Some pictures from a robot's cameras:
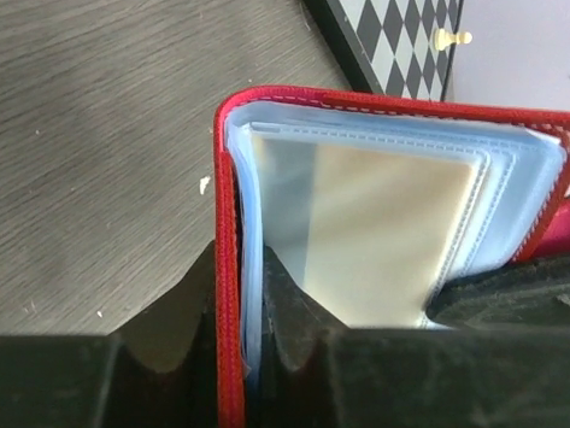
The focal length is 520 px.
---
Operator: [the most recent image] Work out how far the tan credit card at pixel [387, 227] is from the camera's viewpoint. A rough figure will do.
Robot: ~14 centimeters.
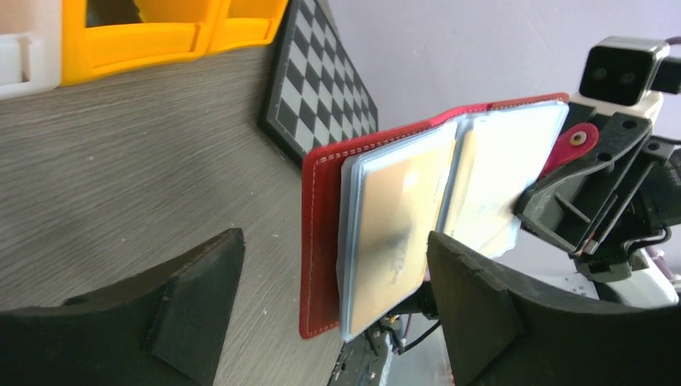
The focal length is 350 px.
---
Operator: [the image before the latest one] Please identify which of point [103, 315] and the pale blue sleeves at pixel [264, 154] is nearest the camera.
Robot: The pale blue sleeves at pixel [264, 154].
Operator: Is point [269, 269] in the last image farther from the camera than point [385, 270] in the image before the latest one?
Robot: Yep.
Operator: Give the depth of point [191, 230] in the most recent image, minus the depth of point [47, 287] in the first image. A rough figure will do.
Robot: 8 centimeters.
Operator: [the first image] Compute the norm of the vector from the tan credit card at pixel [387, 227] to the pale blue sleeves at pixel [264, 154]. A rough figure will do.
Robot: ~4 centimeters.
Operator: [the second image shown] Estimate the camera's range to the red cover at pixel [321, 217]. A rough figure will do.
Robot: ~13 centimeters.
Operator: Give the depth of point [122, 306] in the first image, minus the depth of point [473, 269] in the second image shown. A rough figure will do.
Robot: 12 centimeters.
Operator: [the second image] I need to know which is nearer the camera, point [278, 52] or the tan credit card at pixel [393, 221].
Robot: The tan credit card at pixel [393, 221].
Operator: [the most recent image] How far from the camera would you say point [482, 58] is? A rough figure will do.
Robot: ~66 centimeters.
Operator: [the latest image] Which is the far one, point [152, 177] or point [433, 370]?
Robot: Point [433, 370].
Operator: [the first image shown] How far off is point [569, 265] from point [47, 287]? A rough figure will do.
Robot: ~17 centimeters.
